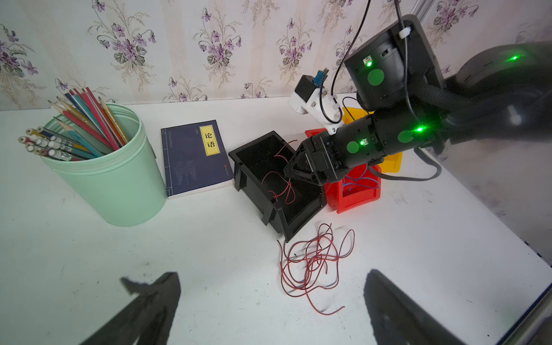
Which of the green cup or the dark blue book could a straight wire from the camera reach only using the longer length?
The dark blue book
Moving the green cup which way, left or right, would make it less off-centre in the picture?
Right
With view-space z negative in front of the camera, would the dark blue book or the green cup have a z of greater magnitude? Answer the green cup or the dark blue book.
The dark blue book
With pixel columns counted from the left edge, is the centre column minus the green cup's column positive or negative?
Positive
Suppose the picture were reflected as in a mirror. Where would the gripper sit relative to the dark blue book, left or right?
Left
